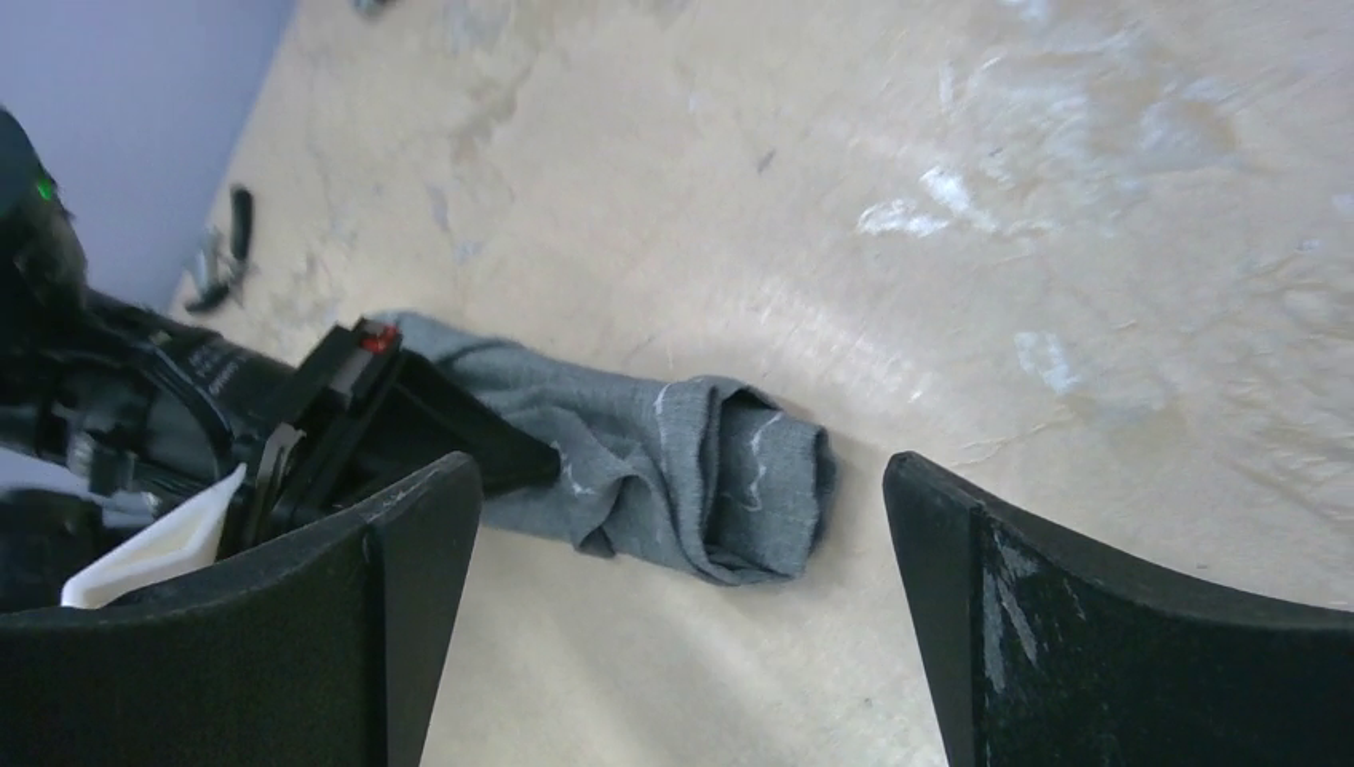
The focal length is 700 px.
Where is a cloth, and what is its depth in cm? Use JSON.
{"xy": [693, 488], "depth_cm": 25.8}
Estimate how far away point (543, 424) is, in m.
0.301
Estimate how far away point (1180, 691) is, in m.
0.061
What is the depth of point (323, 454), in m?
0.213
